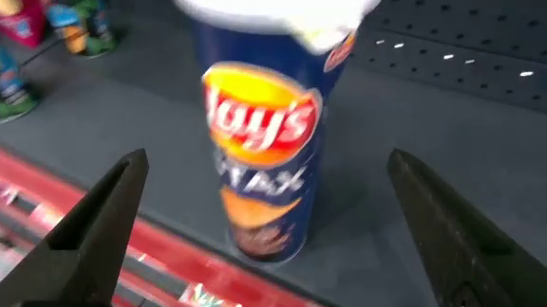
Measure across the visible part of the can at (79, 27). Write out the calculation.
Physical size ~ 6.4 cm
Opposite edges: (58, 33), (108, 20)
Size in the image = sqrt((108 - 58)**2 + (33 - 20)**2) = 52 px
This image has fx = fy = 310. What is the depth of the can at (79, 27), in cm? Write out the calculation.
Distance = focal length * physical size / size in the image = 310 * 6.4 / 52 = 38.2 cm
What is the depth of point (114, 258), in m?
0.093
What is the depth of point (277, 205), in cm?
16.3
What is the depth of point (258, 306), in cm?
23.9
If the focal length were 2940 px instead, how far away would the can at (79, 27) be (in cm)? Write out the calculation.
Distance = focal length * physical size / size in the image = 2940 * 6.4 / 52 = 361.8 cm
